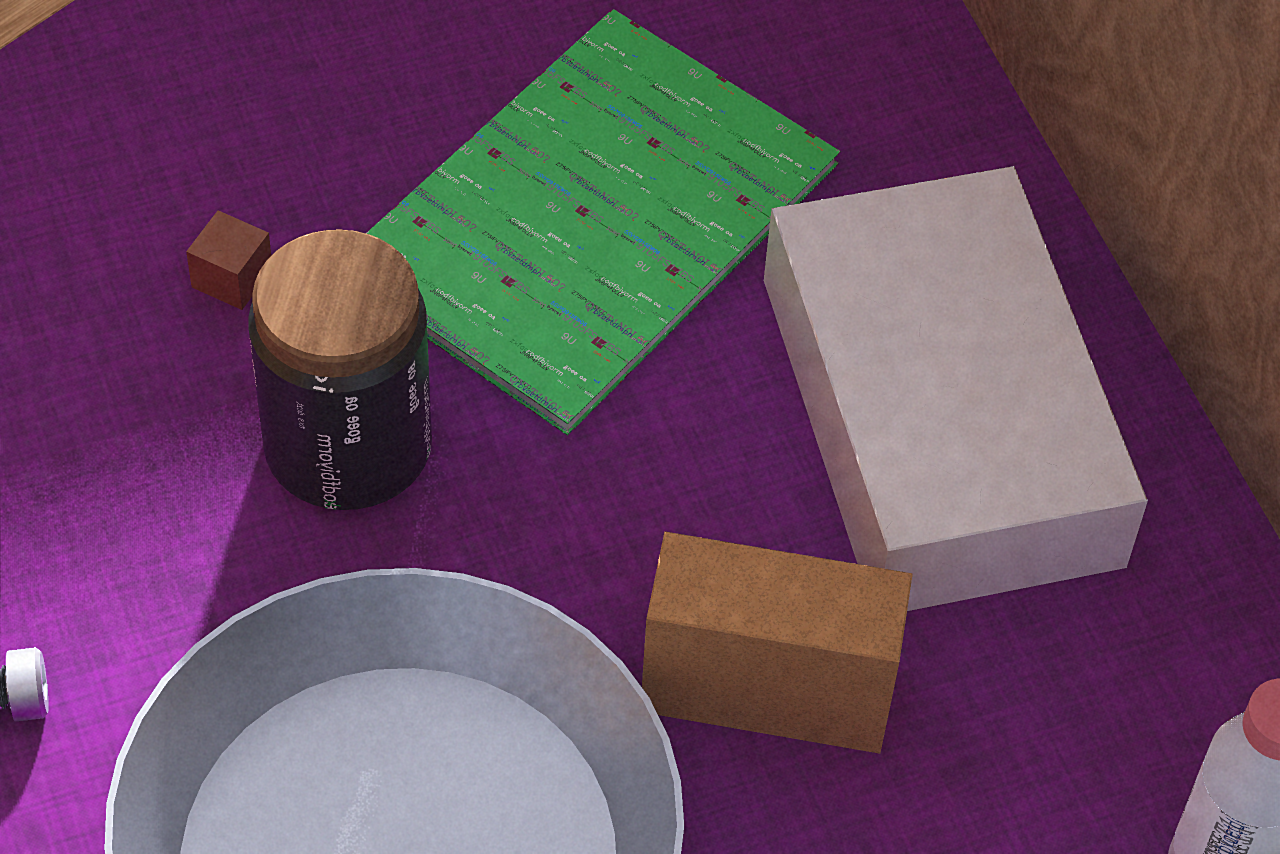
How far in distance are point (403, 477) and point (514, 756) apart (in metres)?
0.147

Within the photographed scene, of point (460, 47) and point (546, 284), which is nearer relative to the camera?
point (546, 284)

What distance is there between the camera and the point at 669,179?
4.914 ft

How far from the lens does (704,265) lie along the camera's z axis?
1.469 meters

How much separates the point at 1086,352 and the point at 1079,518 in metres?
0.088

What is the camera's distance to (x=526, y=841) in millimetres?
1300

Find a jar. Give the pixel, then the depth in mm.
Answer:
[341,369], 1302 mm

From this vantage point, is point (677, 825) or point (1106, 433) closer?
point (677, 825)

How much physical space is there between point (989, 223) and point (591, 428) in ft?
0.692

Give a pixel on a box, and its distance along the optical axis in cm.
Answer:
[774, 641], 127.0 cm

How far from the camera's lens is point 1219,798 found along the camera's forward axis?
1.228 m

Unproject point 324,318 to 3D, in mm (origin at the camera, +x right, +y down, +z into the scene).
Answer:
(-136, -47, 1308)

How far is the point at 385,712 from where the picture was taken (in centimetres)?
133.3

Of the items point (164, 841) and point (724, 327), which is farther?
point (724, 327)

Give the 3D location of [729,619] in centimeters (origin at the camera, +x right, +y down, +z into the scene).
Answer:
(3.8, 8.1, 127.4)

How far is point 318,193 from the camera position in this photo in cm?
149.9

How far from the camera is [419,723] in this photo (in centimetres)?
133.0

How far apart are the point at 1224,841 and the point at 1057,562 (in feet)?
0.568

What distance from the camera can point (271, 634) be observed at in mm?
1320
